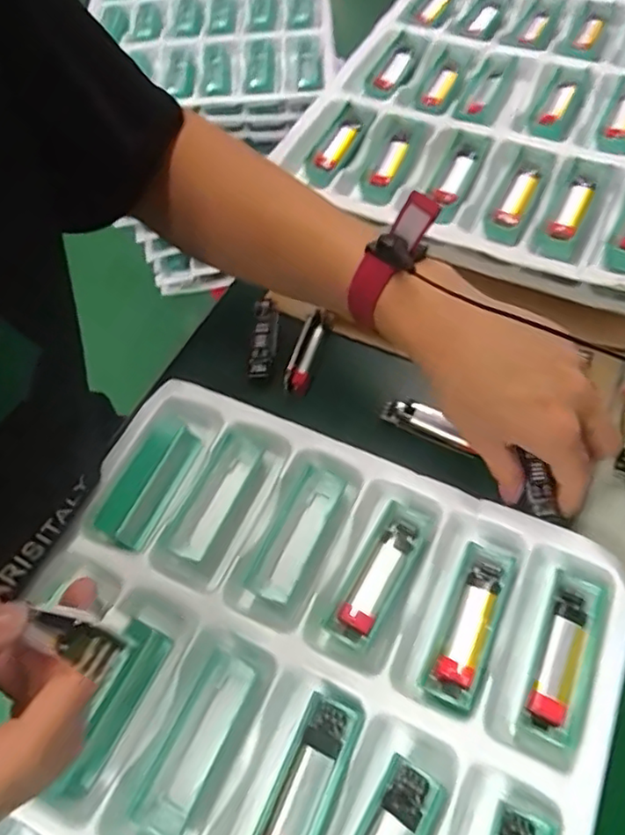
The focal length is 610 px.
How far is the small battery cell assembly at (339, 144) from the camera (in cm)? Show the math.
Opposite edges: (360, 123), (318, 169)
True span: about 4.9 cm
Span in the image = sqrt((360 - 318)^2 + (169 - 123)^2) = 62 px
Depth = focal length * true span / span in the image = 610 * 4.9 / 62 = 48.2 cm
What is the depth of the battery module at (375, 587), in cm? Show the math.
Opposite edges: (404, 522), (347, 633)
True span: about 6.9 cm
Span in the image = sqrt((404 - 347)^2 + (633 - 522)^2) = 125 px
Depth = focal length * true span / span in the image = 610 * 6.9 / 125 = 33.7 cm
